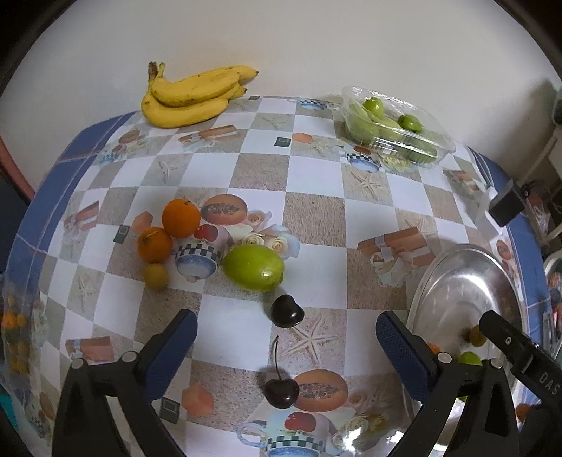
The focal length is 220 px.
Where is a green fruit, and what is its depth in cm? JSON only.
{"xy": [254, 267], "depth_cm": 16.6}
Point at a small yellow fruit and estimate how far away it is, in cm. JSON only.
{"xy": [155, 276], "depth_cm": 17.1}
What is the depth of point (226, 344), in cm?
16.8
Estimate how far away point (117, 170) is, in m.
0.25
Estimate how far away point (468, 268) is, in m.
0.19
